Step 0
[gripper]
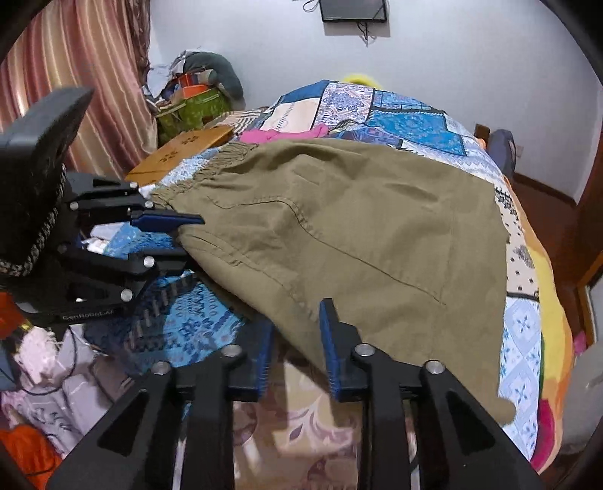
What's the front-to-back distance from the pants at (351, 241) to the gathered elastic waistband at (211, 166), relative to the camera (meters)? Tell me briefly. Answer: Around 0.085 m, I think.
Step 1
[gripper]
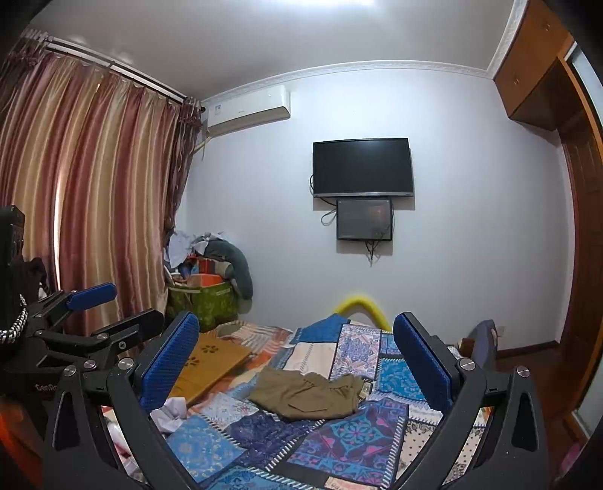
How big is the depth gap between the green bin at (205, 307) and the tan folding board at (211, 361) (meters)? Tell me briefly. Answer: It's 0.744 m farther away.
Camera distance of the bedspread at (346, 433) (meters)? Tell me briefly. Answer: 0.362 m, roughly.
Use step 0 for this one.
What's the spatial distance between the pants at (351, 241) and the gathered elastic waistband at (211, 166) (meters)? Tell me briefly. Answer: Just about 0.191 m.
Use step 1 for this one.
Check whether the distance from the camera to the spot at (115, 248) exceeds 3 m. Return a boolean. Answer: false
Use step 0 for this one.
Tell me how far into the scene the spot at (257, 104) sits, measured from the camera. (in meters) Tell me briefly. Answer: It's roughly 1.515 m from the lens.
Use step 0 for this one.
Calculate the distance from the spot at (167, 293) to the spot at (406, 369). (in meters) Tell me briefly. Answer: Around 0.151 m, point to point.
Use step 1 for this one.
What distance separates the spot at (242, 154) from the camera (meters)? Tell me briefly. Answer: 1.933 m or so.
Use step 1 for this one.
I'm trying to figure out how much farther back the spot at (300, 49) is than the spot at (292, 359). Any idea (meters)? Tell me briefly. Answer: The spot at (300, 49) is farther by 0.594 m.
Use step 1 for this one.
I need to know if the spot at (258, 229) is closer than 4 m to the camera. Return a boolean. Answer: true
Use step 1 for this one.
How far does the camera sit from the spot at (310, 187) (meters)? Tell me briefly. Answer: Estimated at 1.729 m.
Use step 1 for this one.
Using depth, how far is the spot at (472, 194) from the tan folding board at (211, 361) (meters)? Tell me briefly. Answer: Roughly 1.894 m in a straight line.
